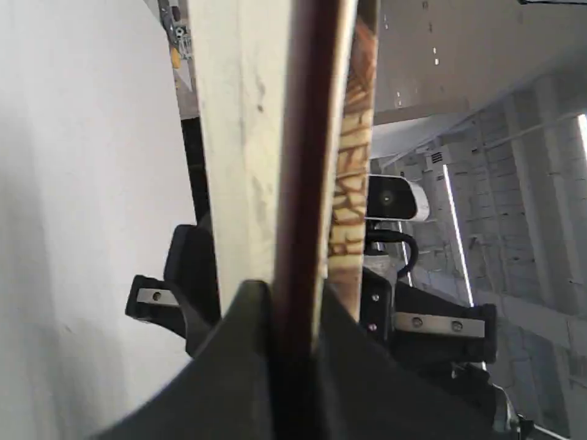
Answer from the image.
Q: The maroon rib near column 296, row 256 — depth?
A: 8.4cm.
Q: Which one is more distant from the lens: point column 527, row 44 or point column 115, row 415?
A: Point column 527, row 44.
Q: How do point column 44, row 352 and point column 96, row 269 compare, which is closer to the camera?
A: Point column 44, row 352.
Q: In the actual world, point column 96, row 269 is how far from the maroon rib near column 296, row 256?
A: 29.2cm.
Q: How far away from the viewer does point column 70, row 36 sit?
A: 36.1cm.
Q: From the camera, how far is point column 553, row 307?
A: 410.6cm.
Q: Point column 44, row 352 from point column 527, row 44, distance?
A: 449.2cm.
